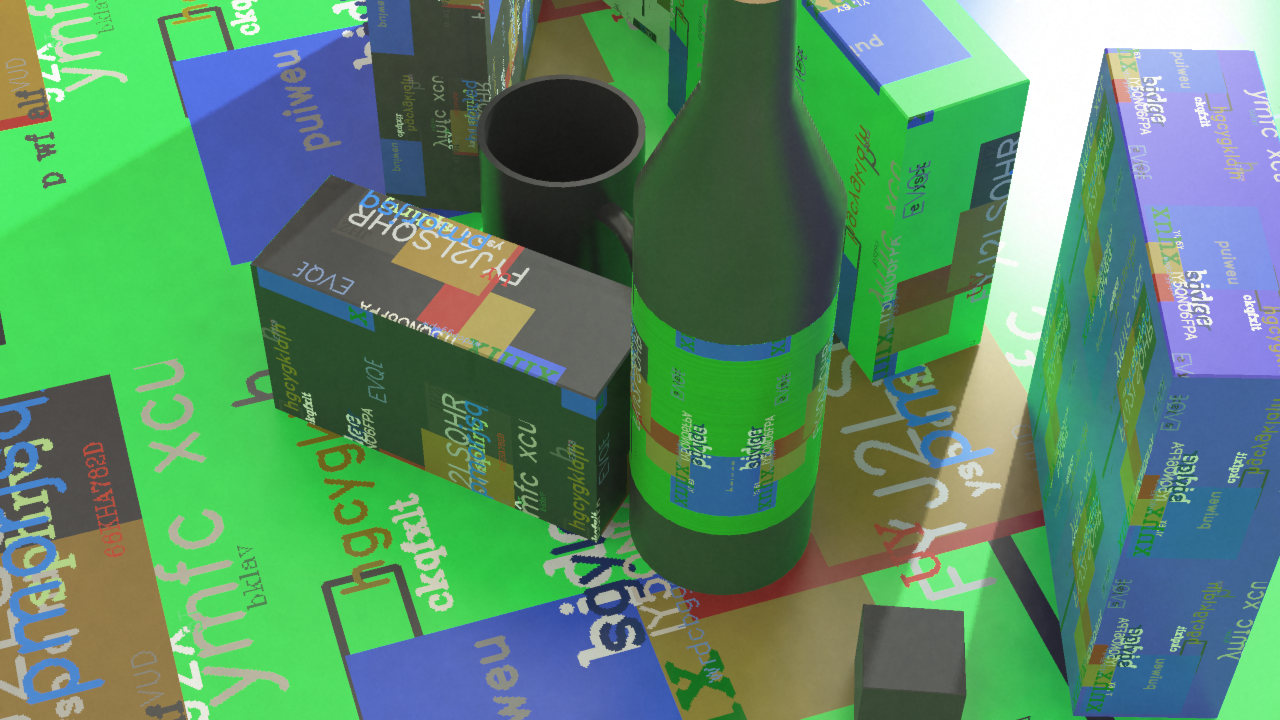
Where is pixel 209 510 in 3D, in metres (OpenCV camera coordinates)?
(-0.180, 0.063, 0.893)

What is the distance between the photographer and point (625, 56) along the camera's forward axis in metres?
1.09

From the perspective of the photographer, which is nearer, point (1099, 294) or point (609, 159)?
point (1099, 294)

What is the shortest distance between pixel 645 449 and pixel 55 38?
455 millimetres

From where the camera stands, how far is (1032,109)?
107.1 cm

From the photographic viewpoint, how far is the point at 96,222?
3.309 feet

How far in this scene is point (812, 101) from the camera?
90.7 cm

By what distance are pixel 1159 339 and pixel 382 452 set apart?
0.36 metres

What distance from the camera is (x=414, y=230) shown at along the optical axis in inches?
34.56

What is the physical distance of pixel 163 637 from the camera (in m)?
0.85

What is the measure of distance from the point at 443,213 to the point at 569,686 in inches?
10.82

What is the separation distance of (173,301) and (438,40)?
0.17 metres

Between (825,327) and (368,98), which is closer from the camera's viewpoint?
(825,327)

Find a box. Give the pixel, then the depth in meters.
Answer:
(1164,384), 0.694 meters

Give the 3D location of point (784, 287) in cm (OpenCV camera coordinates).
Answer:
(5.0, -2.5, 73.8)

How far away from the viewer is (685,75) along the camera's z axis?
103.3 centimetres

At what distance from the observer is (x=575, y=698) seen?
2.733 ft

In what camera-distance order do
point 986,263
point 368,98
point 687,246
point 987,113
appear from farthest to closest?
1. point 368,98
2. point 986,263
3. point 987,113
4. point 687,246
